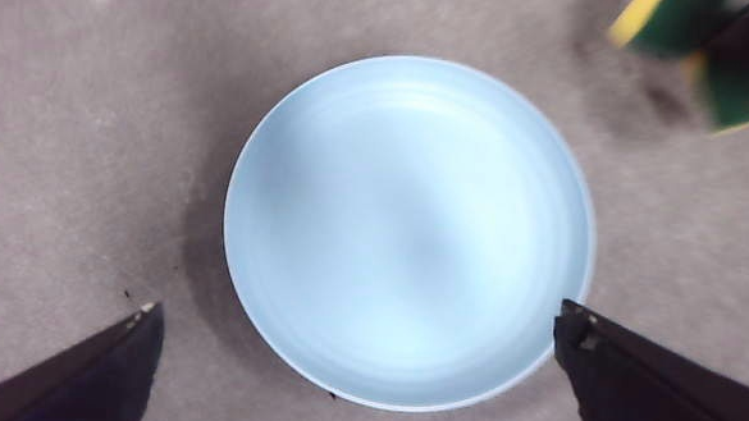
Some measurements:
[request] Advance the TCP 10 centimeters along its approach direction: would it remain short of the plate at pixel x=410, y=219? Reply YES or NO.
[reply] YES
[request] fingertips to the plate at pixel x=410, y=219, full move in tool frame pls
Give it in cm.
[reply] right by 2.8 centimeters / down by 5.5 centimeters / forward by 20.0 centimeters
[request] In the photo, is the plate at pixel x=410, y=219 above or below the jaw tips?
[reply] above
